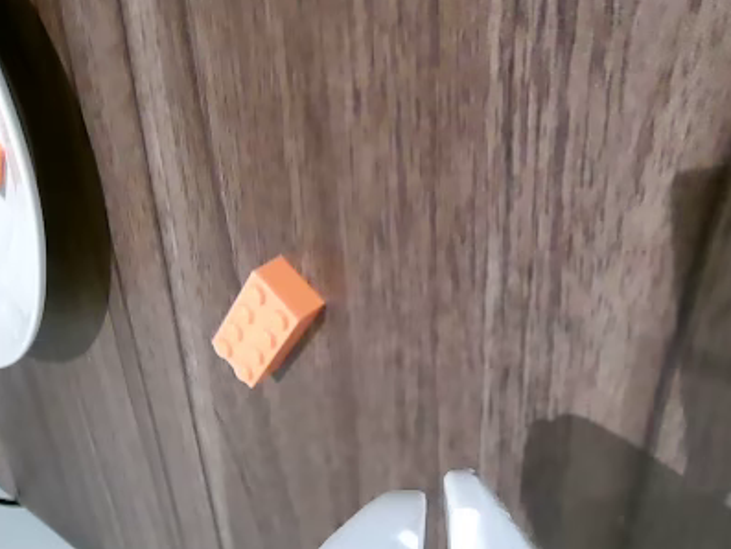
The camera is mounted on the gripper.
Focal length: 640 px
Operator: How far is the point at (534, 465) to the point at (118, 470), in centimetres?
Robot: About 20.8 centimetres.
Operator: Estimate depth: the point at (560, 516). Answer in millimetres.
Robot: About 142 millimetres.
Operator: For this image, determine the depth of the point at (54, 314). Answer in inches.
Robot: About 10.3 inches.
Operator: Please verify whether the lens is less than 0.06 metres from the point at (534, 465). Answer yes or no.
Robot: No.
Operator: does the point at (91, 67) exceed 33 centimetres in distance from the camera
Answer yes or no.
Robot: No.
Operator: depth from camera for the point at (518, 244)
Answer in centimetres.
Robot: About 12.3 centimetres.
